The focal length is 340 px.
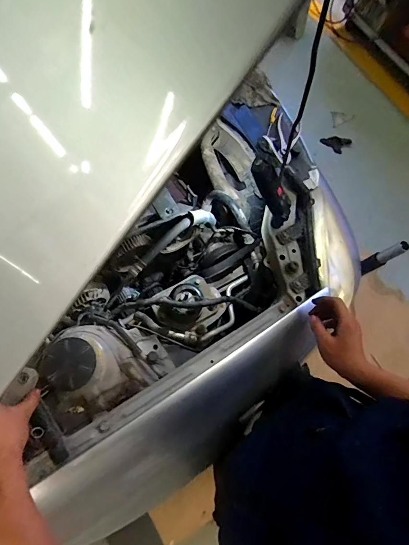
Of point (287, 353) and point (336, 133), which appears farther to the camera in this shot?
point (336, 133)

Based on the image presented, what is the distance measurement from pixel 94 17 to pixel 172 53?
20.6 cm

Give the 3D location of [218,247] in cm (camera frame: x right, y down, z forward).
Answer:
(3.9, -7.4, 102.2)

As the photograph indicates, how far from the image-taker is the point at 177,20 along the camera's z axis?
753mm

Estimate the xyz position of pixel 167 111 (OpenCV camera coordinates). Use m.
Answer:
(-0.114, -0.485, 1.047)

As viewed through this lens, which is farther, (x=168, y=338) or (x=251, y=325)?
(x=168, y=338)

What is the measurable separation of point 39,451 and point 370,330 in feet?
4.863

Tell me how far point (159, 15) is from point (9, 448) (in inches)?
34.76

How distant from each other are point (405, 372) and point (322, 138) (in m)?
1.186

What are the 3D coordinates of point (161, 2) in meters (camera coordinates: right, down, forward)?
(-0.093, -0.575, 0.747)

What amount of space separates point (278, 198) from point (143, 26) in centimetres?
54.6

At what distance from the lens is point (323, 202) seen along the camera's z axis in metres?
0.862

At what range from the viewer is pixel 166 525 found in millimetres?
1226

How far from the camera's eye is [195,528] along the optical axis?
4.034 ft

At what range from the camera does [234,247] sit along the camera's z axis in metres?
1.017

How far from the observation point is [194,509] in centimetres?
124.5

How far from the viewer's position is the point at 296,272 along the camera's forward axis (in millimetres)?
761

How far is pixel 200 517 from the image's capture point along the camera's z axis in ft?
4.046

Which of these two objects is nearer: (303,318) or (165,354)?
(303,318)

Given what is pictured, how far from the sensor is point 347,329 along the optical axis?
616 mm

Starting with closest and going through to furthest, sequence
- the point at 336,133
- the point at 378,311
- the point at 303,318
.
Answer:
the point at 303,318 < the point at 378,311 < the point at 336,133

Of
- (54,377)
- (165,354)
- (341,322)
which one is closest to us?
(54,377)

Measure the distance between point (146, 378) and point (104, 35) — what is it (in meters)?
0.848
